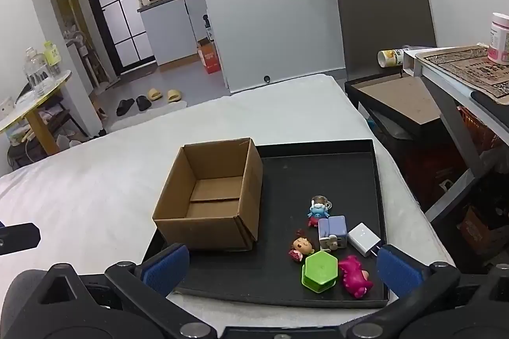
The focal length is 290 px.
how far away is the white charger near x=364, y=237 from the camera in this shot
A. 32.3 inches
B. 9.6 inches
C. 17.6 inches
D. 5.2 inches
C. 17.6 inches

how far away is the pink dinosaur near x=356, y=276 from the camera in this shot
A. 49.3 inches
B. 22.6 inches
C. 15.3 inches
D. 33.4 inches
C. 15.3 inches

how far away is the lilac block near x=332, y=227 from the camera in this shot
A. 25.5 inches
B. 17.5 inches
B. 17.5 inches

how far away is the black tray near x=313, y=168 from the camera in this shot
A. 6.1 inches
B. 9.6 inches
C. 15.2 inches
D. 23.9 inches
D. 23.9 inches

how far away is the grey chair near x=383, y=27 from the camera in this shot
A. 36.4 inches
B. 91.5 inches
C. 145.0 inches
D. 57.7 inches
A. 36.4 inches

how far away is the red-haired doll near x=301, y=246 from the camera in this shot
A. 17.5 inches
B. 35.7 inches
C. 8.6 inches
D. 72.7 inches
A. 17.5 inches

